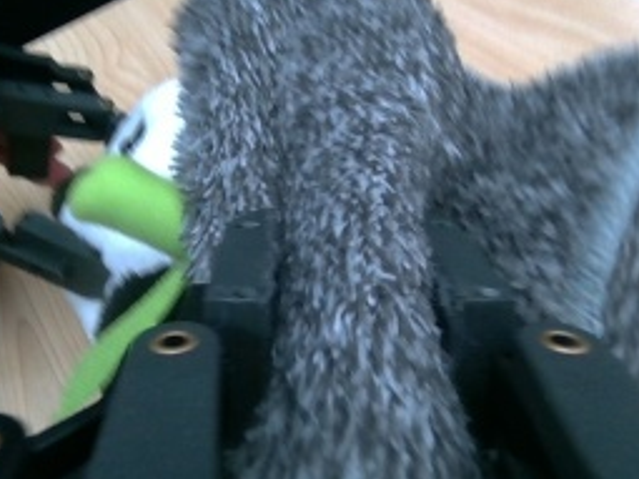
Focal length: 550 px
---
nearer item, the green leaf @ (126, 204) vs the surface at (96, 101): green leaf @ (126, 204)
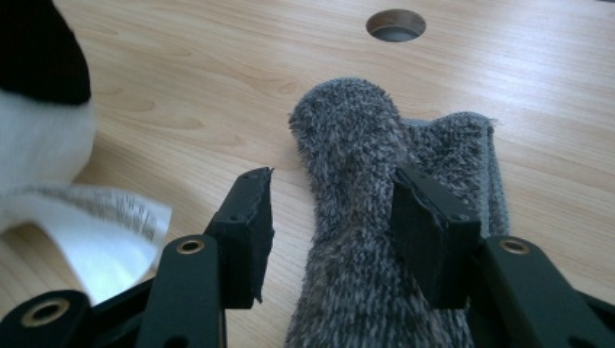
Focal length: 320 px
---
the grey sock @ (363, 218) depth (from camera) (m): 0.099
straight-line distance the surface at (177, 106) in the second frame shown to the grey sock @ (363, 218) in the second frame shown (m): 0.194
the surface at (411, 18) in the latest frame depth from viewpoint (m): 0.275
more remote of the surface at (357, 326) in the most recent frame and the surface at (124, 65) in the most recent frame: surface at (124, 65) in the most recent frame
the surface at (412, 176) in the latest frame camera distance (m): 0.088
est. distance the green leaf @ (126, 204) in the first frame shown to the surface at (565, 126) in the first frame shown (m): 0.112
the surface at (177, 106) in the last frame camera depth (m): 0.240
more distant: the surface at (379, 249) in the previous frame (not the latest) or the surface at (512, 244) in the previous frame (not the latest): surface at (512, 244) in the previous frame (not the latest)
